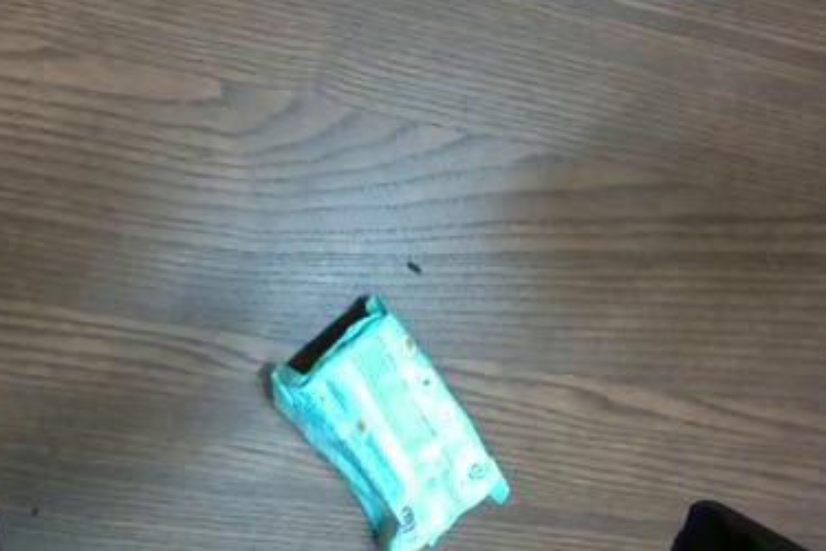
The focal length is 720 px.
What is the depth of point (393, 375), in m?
0.34
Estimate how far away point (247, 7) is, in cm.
35.8
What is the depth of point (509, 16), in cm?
38.6
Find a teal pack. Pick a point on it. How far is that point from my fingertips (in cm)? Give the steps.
Where the fingertips would meet: at (323, 533), depth ~ 9.5 cm
Teal pack: at (373, 408), depth ~ 33.8 cm
Ahead = object depth - fingertip depth = 33.8 - 9.5 = 24.3 cm
Right of the fingertips ~ 2.1 cm
Down from the fingertips ~ 2.7 cm
Straight-line distance = sqrt(ahead**2 + right**2 + down**2) = sqrt(24.3**2 + 2.1**2 + 2.7**2) = 24.5 cm
